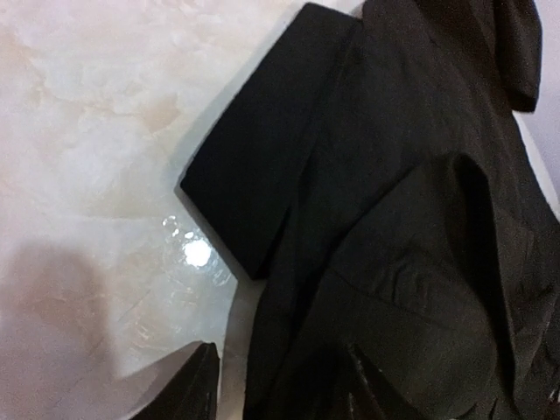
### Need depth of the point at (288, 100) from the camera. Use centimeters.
~12.9 cm.

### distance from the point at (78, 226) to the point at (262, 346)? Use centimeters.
~7.4 cm.

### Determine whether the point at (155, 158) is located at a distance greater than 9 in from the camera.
No.

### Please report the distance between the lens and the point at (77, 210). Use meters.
~0.086 m.

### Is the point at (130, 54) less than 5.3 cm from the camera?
No.

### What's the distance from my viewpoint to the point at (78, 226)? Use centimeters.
~8.5 cm.

